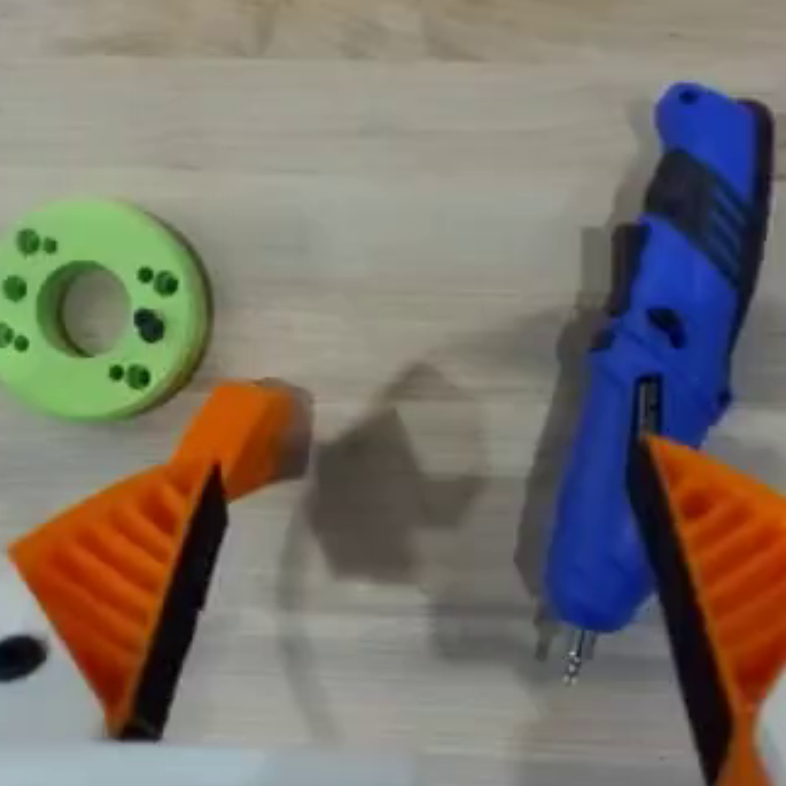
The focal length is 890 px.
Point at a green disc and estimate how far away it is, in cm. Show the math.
Position in the image: (86, 232)
Edge pixels: (92, 200), (92, 417)
Apparent size = 417 - 200 = 217 px
Real size ≈ 8.5 cm
Depth = focal length · real size / apparent size = 890 · 8.5 / 217 = 34.9 cm
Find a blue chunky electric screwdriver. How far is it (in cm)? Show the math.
Position in the image: (692, 249)
Edge pixels: (585, 373), (725, 404)
Apparent size = √((725 - 585)² + (404 - 373)²) = 143 px
Real size ≈ 5.3 cm
Depth = focal length · real size / apparent size = 890 · 5.3 / 143 = 33.0 cm
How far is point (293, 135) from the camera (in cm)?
36.5
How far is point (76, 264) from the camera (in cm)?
35.3
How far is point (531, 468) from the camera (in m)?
0.364
